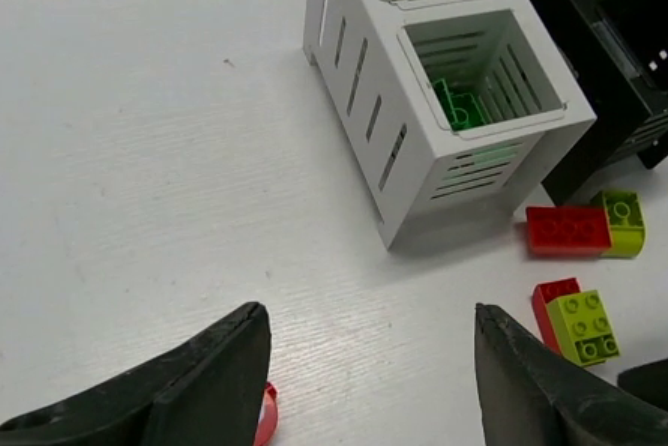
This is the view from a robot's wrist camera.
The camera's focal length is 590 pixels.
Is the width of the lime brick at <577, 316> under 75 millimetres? yes
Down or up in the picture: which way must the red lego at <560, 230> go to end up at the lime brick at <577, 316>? down
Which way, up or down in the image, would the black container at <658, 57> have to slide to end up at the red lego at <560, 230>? down
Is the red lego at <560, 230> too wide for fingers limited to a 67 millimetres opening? no
